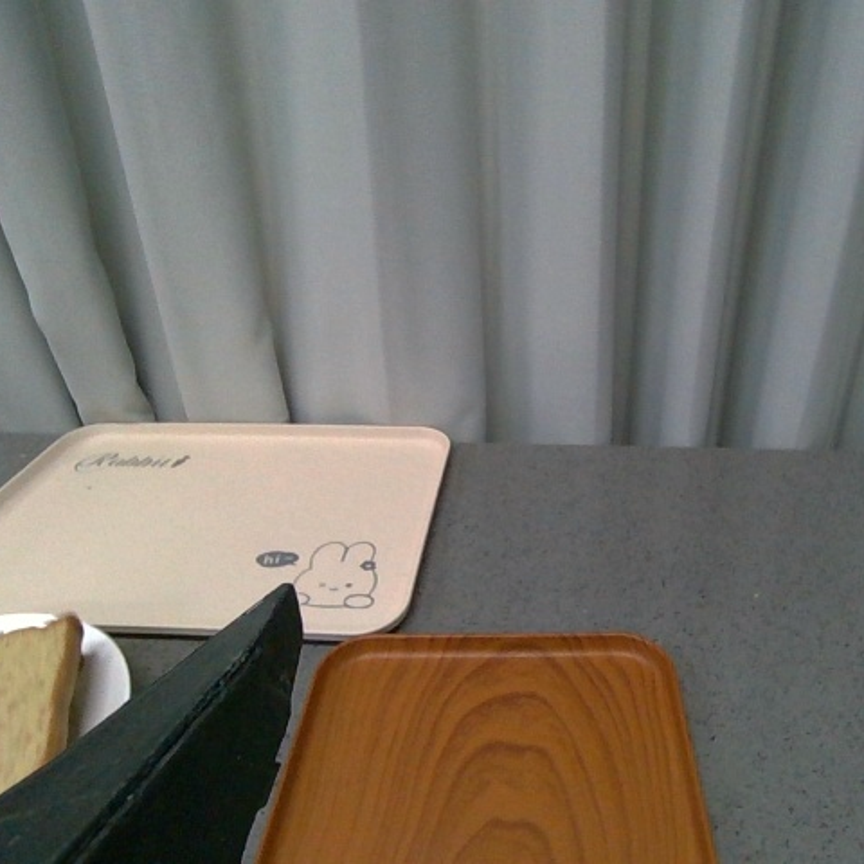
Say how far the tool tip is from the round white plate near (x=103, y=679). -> 393 mm
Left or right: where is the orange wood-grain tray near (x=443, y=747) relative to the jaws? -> Left
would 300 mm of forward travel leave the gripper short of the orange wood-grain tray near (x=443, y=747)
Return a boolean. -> False
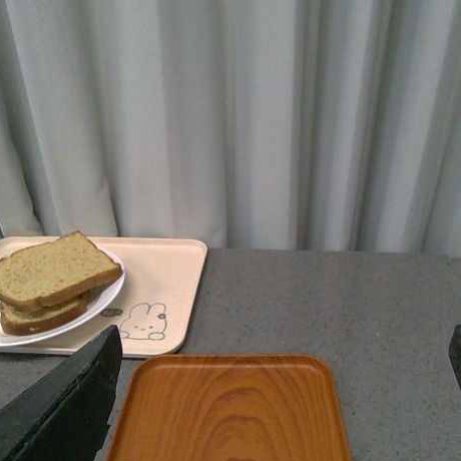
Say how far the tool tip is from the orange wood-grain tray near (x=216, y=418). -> 333 mm
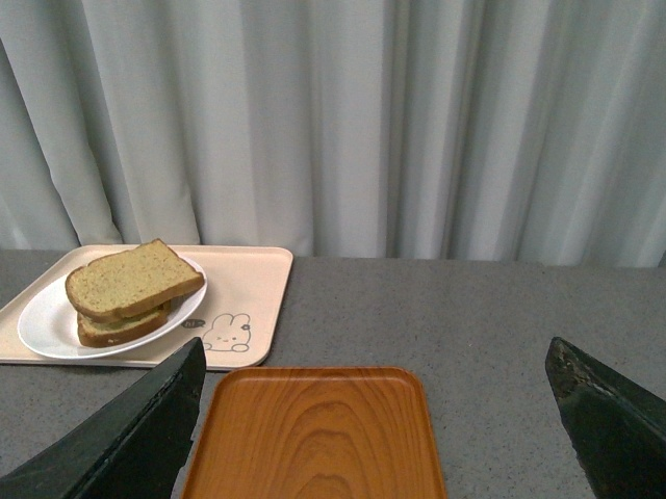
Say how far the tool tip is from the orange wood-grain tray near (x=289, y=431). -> 337 mm
